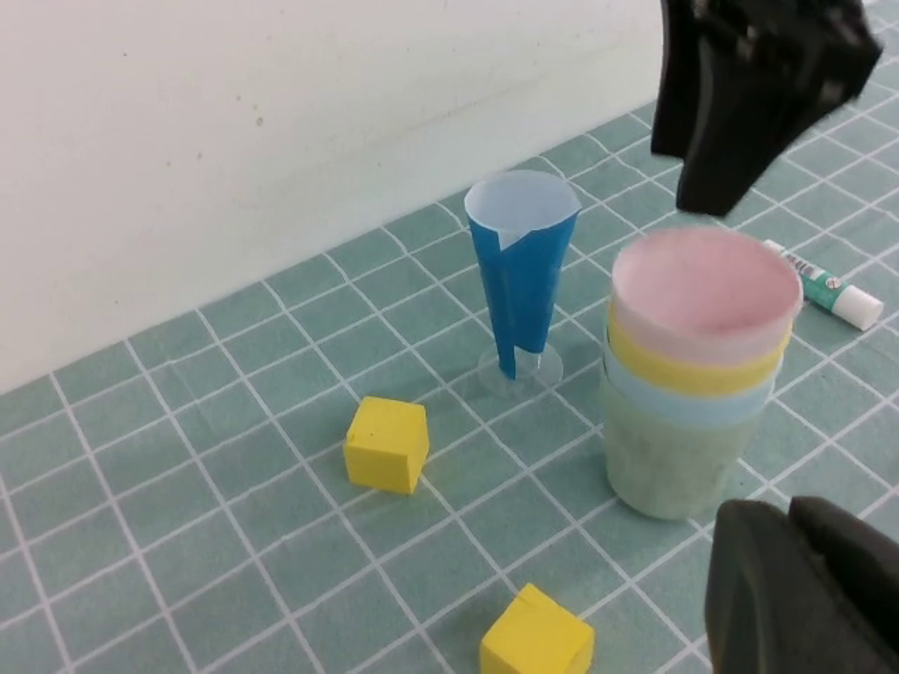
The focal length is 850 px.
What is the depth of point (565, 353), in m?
0.546
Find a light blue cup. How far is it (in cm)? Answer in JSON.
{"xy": [684, 410], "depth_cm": 36.7}
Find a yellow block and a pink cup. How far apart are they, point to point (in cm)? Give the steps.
Yellow block: pixel (535, 638), depth: about 36.8 cm
Pink cup: pixel (704, 295), depth: about 35.3 cm
Offset across the image: about 16.1 cm
Depth offset = 36.8 - 35.3 = 1.5 cm
Total distance = sqrt(offset across the image^2 + depth offset^2) = sqrt(16.1^2 + 1.5^2) = 16.2 cm
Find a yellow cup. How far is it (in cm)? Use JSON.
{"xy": [676, 375], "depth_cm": 35.4}
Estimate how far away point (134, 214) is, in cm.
53.5
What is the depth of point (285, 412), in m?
0.523
